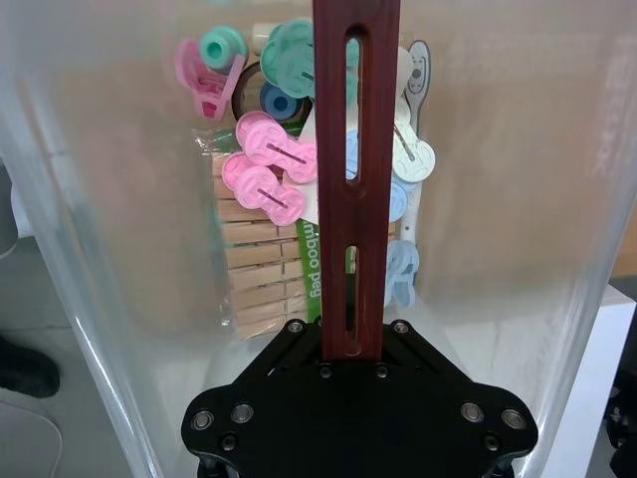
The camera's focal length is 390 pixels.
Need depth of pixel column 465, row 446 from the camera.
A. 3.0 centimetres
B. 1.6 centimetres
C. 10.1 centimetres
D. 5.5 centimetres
C.
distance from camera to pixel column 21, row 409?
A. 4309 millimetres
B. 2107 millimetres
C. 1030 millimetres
C.
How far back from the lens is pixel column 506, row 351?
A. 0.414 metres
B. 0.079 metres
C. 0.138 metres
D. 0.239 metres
A.
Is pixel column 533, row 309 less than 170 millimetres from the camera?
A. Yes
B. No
B.
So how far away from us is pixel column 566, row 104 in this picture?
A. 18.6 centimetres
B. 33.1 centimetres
B.
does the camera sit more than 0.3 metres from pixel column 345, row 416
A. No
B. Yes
A.
